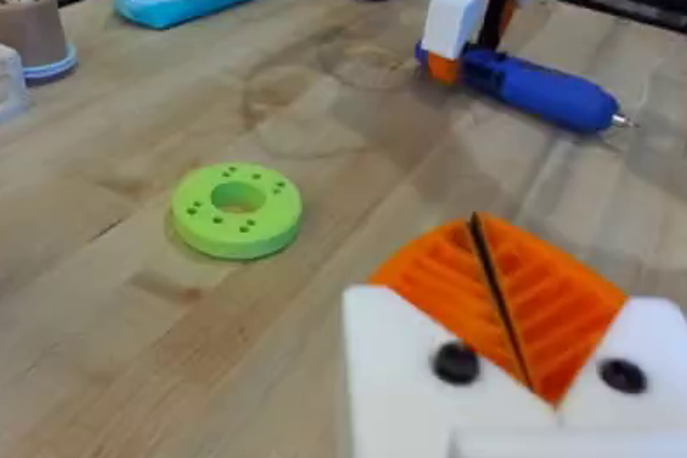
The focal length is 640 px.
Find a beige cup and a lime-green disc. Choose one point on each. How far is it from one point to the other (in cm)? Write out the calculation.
Beige cup: pixel (27, 27), depth ≈ 54.3 cm
Lime-green disc: pixel (236, 201), depth ≈ 45.4 cm
Offset in the image plane ≈ 24.2 cm
Depth offset = 54.3 - 45.4 = 8.9 cm
Distance = √(offset in the image plane² + depth offset²) = √(24.2² + 8.9²) = 25.8 cm
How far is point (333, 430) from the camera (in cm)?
32.1
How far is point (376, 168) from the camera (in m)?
0.52
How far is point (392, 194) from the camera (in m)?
0.49
